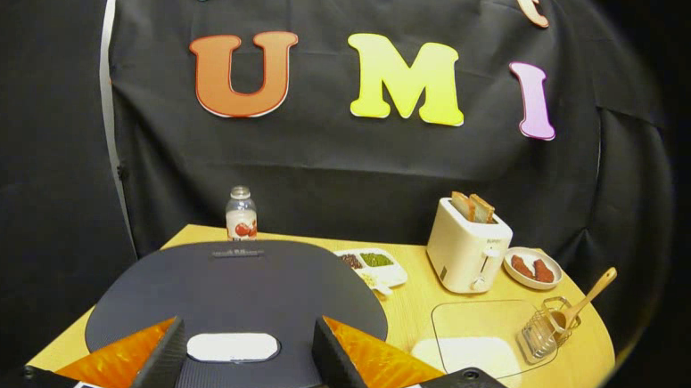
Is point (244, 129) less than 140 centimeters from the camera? yep
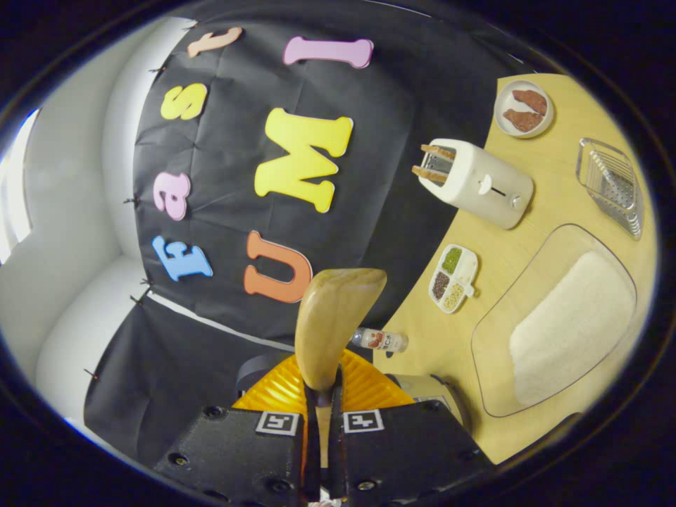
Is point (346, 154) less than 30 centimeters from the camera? nope
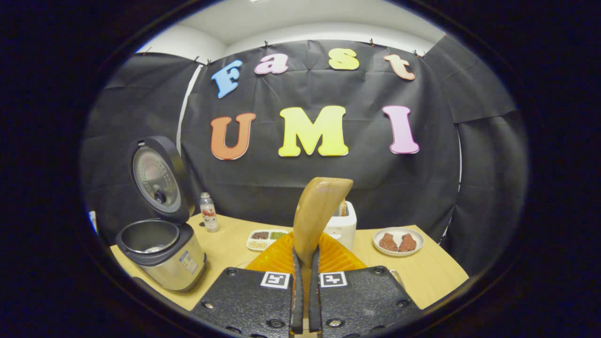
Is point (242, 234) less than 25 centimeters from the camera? nope
